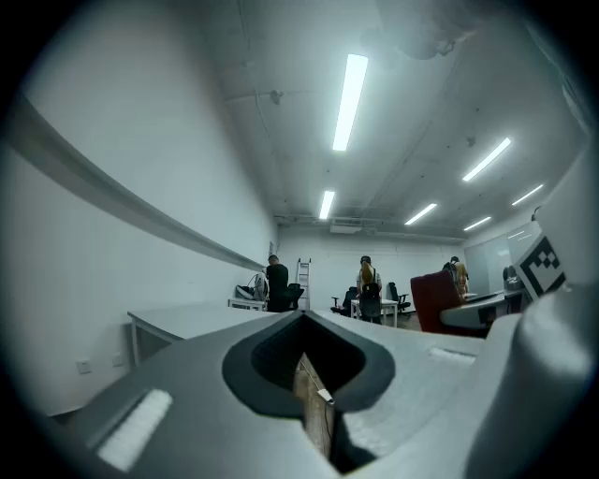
Taking depth into account, what's the distance between the point at column 200, row 294 and the point at column 317, row 218 (feet)?
Just about 12.1 feet.
Taking depth into account, what's the distance between the point at column 244, row 131 and the point at column 312, row 191 (feet)?
Just about 6.7 feet.
Taking depth into account, what's the distance between the point at column 353, row 150 and the point at column 276, row 160 (feet)?
Just about 4.5 feet.
Quick one: depth of the point at column 200, row 294 (feet)?
4.5 feet from the camera.
From the viewpoint of this shot, is the point at column 353, row 150 under 14 feet away?
yes
Range to the point at column 244, row 131 (feet)?
Roughly 5.7 feet.
Out of the point at column 276, row 160 and the point at column 195, row 178, which is closer in?
The point at column 195, row 178 is nearer.
What's nearer the camera in this picture, the point at column 317, row 218 or the point at column 312, row 191?
Should be the point at column 312, row 191.
